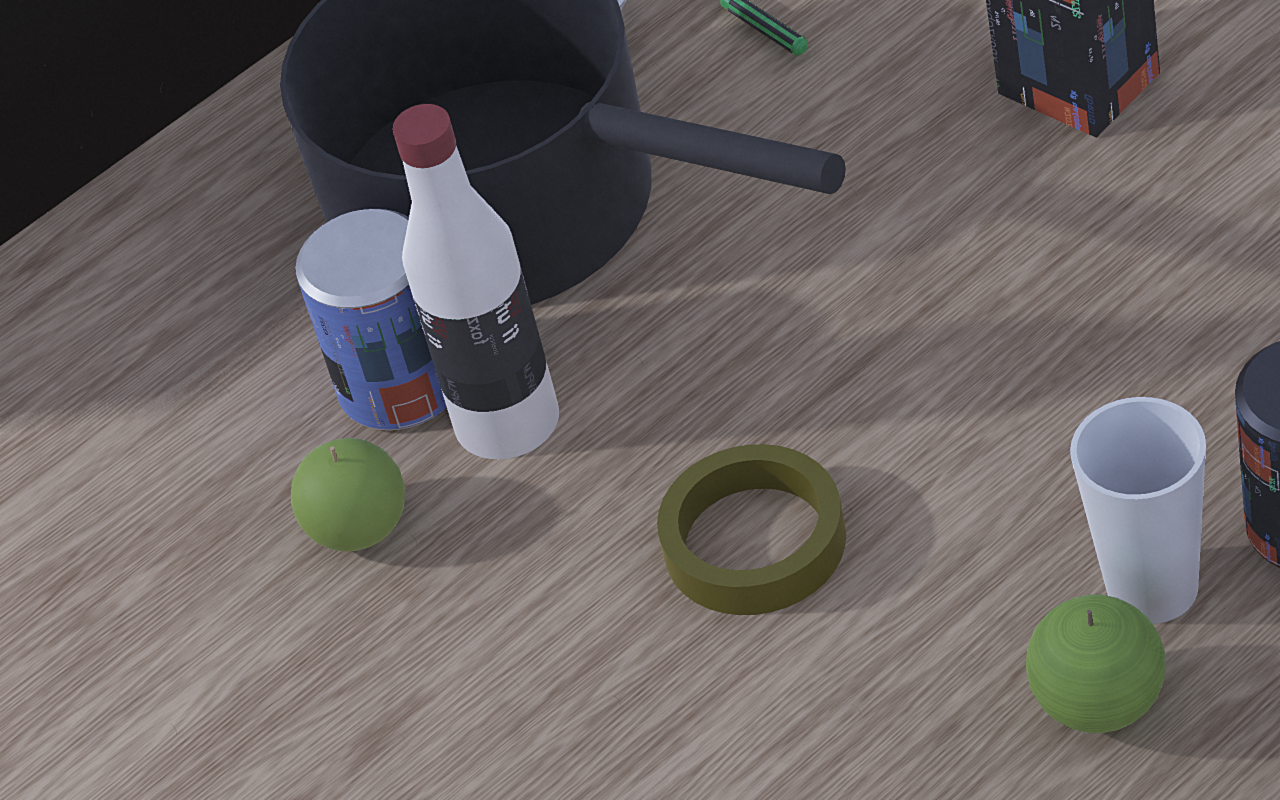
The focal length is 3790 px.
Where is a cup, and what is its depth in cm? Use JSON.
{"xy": [1144, 501], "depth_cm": 186.5}
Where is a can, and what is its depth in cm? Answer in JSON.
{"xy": [369, 320], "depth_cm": 205.9}
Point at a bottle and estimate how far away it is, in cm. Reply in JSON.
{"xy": [471, 298], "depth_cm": 200.8}
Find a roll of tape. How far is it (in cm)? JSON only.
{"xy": [763, 581], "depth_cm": 198.3}
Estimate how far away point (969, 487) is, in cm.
203.4
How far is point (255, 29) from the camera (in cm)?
244.0
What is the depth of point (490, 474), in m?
2.097
